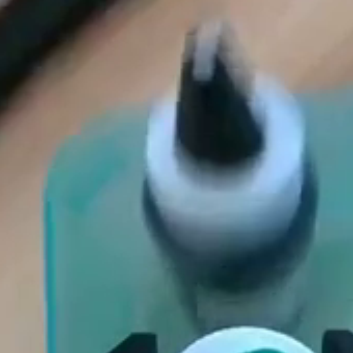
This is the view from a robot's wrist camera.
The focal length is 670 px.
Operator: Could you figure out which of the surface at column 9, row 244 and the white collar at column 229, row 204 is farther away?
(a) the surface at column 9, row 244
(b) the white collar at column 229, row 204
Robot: a
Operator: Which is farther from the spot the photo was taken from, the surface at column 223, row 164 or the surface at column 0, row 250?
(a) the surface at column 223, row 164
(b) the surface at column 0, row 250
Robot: b
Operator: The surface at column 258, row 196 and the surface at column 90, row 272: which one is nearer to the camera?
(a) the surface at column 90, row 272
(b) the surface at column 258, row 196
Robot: b
